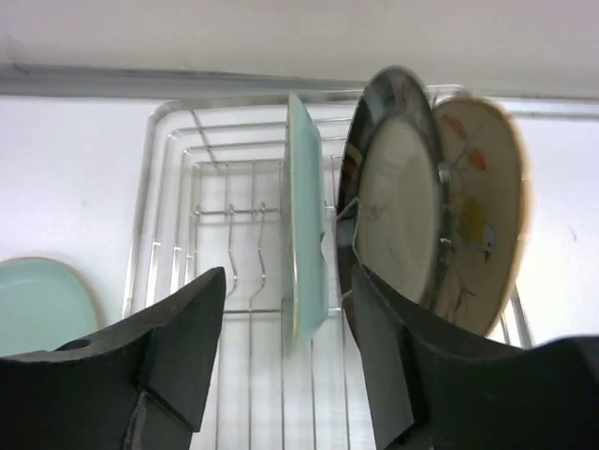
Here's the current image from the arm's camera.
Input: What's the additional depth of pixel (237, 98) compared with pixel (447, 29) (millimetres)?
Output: 88
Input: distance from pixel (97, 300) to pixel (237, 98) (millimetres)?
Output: 301
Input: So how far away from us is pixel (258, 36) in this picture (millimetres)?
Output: 440
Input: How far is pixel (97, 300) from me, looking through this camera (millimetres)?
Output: 404
